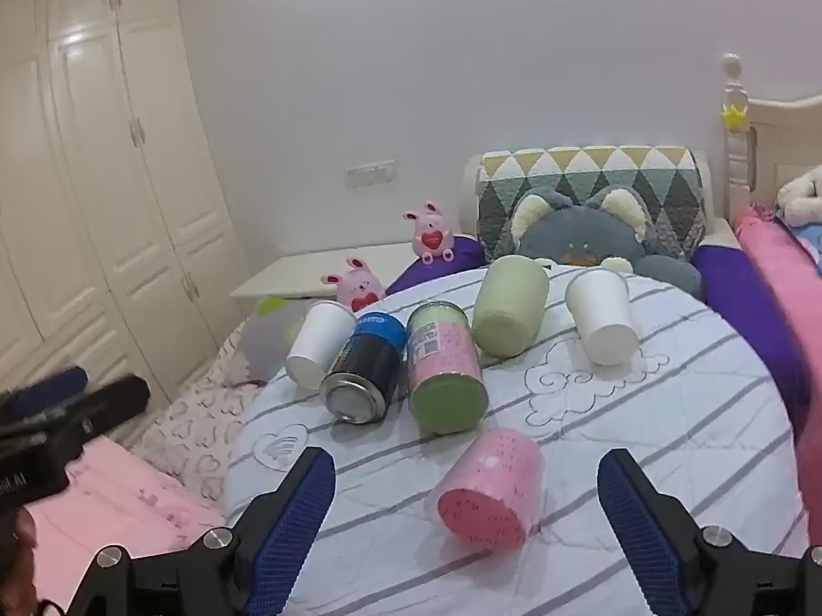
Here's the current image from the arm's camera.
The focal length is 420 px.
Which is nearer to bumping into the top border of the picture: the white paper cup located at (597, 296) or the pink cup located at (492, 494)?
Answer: the white paper cup
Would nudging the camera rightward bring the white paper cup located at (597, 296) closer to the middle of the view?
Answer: yes
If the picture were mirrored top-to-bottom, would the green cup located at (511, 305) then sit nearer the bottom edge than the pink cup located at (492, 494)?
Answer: yes
